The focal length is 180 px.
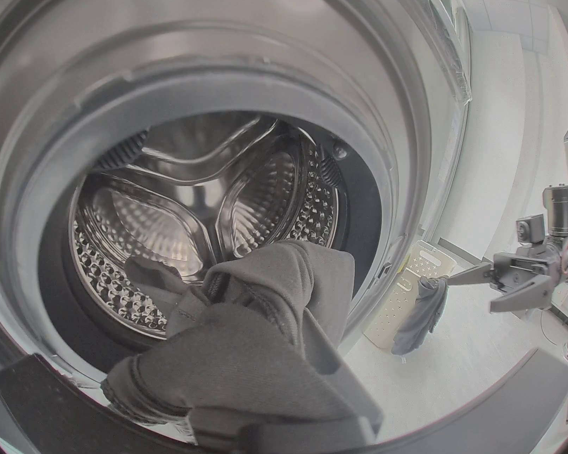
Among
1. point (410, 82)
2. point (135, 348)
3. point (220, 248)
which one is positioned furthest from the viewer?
point (220, 248)

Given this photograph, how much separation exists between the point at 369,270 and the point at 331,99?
189 millimetres

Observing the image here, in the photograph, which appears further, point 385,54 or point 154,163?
point 154,163

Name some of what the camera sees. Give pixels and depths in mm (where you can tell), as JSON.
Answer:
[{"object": "steel drum", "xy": [177, 214], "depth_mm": 337}, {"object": "basket", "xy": [404, 278]}, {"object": "black garment", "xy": [261, 341]}, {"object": "dark cloth", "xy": [423, 313], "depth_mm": 445}]

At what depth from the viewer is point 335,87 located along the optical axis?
8.3 centimetres

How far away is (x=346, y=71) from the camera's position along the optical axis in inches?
3.18

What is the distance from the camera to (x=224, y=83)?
55 mm

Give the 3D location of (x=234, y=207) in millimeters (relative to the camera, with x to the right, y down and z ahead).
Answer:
(-109, -41, 395)

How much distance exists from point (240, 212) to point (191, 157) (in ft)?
0.544

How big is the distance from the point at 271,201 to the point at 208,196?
0.558 ft

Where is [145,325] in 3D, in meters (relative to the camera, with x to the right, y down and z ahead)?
(-0.172, 0.127, 0.181)

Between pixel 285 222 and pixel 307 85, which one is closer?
pixel 307 85

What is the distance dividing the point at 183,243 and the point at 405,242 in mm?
425

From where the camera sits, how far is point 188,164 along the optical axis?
0.297 metres

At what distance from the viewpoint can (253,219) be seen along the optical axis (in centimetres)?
45.6

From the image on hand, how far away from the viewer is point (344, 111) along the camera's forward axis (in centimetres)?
8.9

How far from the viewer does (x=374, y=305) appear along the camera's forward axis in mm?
288

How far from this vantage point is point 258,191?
0.423m
